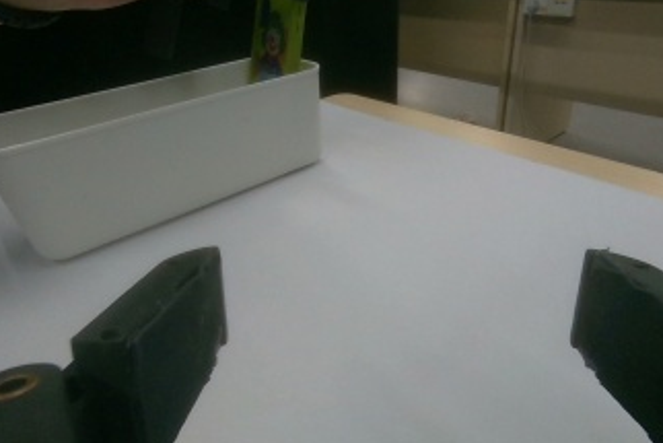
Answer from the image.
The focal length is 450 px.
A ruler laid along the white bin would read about 25.6 cm.
